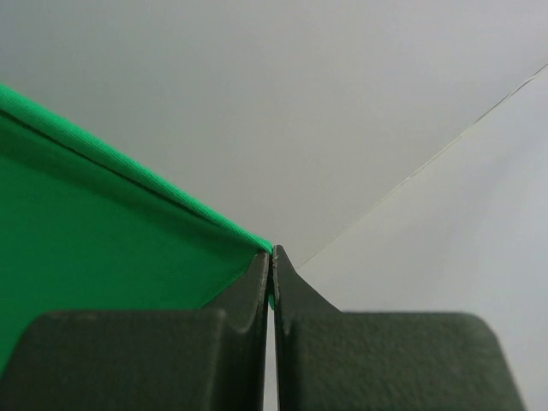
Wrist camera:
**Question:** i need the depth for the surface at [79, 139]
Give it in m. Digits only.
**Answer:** 0.097

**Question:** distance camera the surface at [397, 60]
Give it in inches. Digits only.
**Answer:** 13.6

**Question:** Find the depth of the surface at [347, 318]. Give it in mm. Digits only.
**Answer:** 34

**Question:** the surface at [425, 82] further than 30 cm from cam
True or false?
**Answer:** True

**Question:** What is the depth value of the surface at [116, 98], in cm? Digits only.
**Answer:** 33.2

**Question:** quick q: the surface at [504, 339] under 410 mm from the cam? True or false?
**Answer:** True

